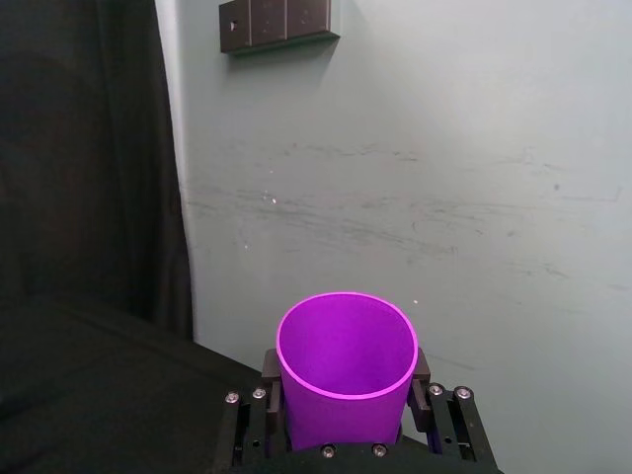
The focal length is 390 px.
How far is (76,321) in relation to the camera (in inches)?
25.64

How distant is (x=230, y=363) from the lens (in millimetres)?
536

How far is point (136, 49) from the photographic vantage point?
0.823 metres

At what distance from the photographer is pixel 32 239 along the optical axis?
0.743 m

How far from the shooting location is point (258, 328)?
926 millimetres

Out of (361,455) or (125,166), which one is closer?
(361,455)

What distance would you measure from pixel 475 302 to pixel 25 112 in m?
0.850

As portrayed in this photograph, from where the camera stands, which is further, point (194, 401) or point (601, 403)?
point (601, 403)

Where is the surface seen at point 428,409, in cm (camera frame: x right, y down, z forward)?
(4.0, 6.1, 13.8)

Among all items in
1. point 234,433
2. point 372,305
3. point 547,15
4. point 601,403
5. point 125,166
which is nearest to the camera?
point 234,433

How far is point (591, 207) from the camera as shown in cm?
49.9

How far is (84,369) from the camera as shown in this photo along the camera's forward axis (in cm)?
51.2

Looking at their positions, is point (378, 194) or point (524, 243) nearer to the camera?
point (524, 243)

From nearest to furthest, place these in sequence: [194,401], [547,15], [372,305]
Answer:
[372,305] → [194,401] → [547,15]

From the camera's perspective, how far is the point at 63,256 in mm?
789

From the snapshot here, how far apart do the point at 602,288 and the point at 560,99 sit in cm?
25.4

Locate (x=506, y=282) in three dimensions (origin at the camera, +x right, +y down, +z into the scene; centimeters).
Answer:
(28.4, 6.7, 57.7)

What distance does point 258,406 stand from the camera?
0.135 metres

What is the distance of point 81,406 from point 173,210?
22.99 inches

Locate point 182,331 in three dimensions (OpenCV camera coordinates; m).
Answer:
(-0.349, 0.246, 1.017)

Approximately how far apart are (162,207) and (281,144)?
0.355 metres

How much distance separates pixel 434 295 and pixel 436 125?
0.901 feet

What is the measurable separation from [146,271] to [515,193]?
80.3 centimetres
